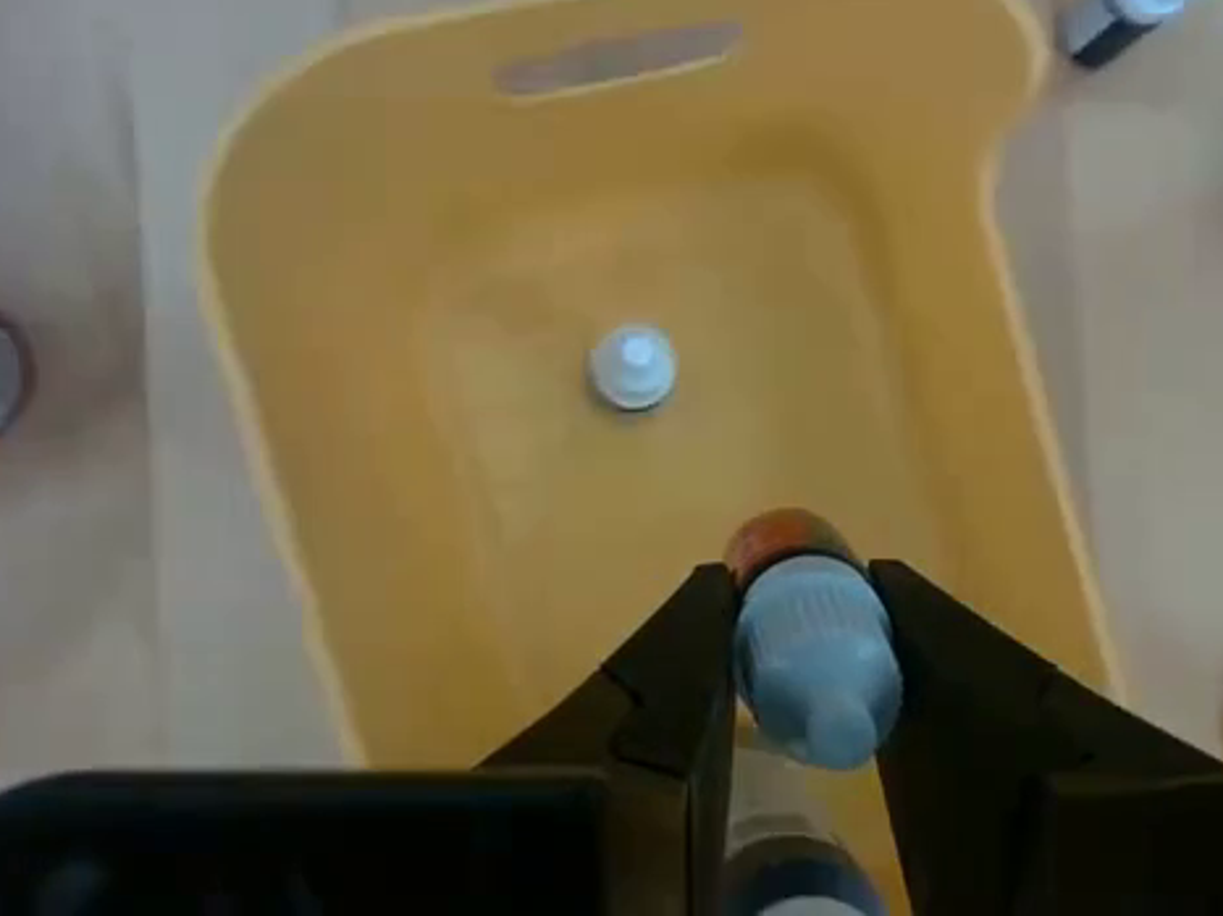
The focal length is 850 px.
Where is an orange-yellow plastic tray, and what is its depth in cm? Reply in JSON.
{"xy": [463, 216], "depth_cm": 19.2}
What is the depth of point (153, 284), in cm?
19.5
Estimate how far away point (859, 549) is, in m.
0.22
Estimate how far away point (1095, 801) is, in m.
0.05
